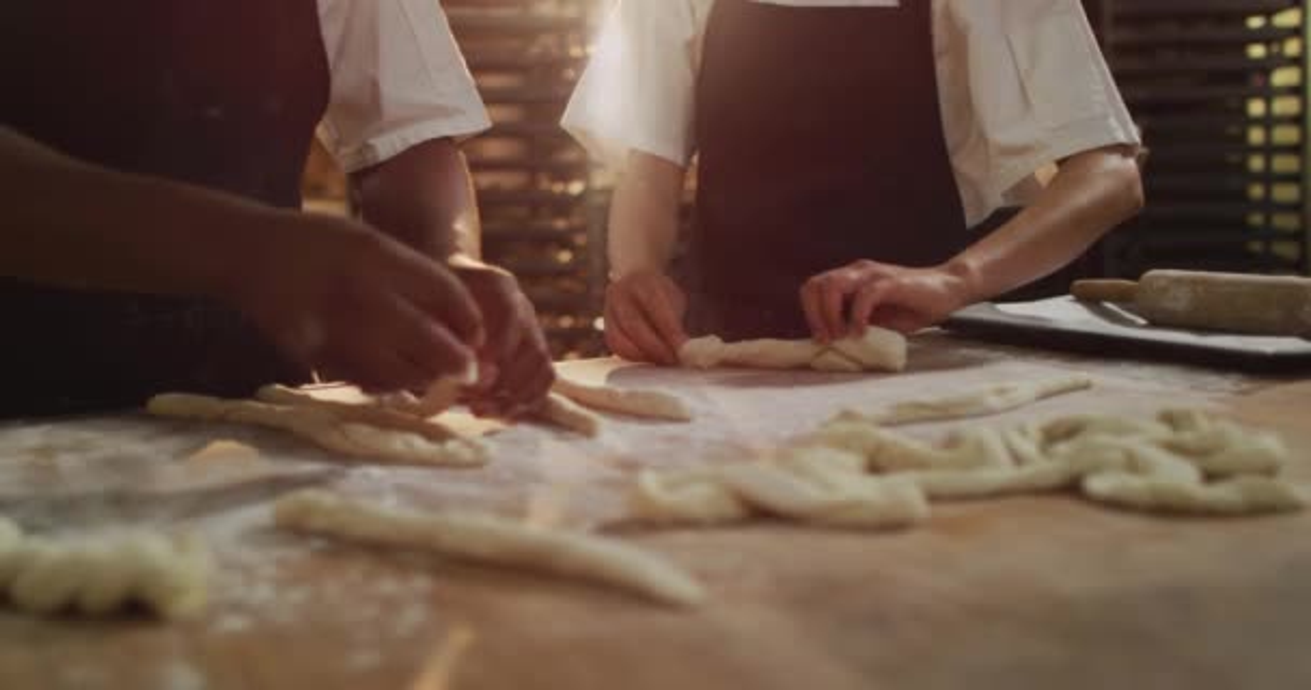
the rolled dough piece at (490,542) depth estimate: 1093 millimetres
